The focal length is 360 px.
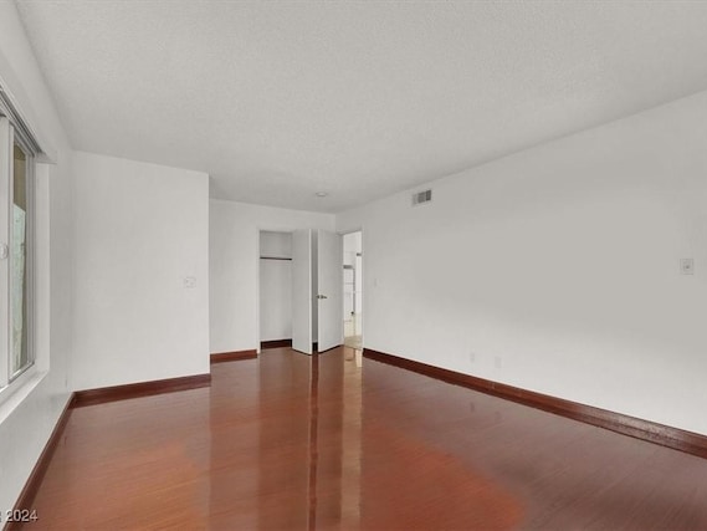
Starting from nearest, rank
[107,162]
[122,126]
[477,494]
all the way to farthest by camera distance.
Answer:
[477,494], [122,126], [107,162]

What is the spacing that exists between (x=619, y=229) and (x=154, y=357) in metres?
4.78

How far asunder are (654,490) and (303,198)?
16.4ft

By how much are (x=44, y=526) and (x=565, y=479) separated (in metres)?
2.85

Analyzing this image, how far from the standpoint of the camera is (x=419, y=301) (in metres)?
4.91

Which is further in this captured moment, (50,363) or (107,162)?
(107,162)

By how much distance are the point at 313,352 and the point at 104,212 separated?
11.7ft

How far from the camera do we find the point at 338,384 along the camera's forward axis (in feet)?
13.9

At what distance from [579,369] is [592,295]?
2.23 feet

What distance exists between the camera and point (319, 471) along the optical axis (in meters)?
2.30

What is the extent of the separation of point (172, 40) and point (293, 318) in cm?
491

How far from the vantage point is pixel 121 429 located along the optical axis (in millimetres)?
3019

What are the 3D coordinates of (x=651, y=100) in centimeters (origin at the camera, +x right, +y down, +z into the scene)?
(225, -124, 263)

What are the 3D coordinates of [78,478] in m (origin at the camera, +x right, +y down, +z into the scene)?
(-1.69, 1.31, 2.29)

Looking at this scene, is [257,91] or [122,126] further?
[122,126]

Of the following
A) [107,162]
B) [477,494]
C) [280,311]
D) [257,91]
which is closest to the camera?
[477,494]

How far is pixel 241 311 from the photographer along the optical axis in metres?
5.80

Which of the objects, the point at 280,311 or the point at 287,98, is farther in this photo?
the point at 280,311

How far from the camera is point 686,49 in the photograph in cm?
205

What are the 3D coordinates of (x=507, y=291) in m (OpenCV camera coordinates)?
(1.65, 0.28, 3.79)

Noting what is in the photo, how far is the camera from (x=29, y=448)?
2126 mm

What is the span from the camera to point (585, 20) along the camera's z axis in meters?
1.83

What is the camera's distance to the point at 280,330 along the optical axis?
6758 millimetres
